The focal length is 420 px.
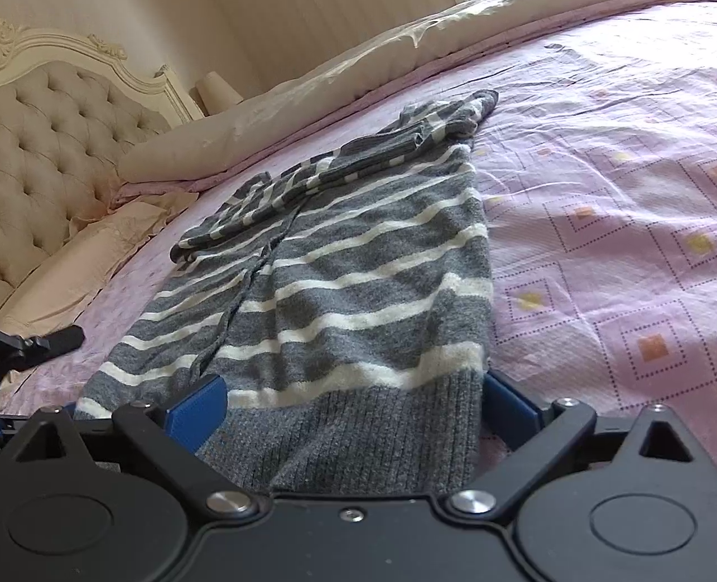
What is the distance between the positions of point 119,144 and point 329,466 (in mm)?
1619

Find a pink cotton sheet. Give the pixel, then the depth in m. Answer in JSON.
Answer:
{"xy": [657, 232], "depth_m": 0.146}

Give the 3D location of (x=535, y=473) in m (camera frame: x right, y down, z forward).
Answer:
(0.031, 0.032, 0.063)

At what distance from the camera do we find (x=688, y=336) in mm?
110

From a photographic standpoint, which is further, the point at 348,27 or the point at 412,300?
the point at 348,27

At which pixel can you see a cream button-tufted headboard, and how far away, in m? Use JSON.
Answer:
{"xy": [10, 154], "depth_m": 0.901}

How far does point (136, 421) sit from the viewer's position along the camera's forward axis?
0.080 meters

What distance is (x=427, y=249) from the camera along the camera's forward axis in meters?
0.229

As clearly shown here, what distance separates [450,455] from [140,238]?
3.246ft

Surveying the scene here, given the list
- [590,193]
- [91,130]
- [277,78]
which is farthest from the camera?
[277,78]

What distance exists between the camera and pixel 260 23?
2282 mm

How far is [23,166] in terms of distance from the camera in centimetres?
94.6

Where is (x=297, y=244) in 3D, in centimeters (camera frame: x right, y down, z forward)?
(-4.7, -3.6, 31.6)

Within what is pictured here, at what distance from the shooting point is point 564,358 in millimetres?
138

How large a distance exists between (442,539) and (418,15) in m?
2.465

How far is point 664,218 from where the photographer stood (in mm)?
150

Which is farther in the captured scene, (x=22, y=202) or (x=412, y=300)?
(x=22, y=202)

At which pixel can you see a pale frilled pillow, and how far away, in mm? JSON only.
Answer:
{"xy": [88, 265], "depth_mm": 781}

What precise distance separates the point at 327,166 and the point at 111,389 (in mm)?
286

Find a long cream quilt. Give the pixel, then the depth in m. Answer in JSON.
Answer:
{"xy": [406, 64], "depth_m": 0.816}

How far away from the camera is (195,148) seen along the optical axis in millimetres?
1004
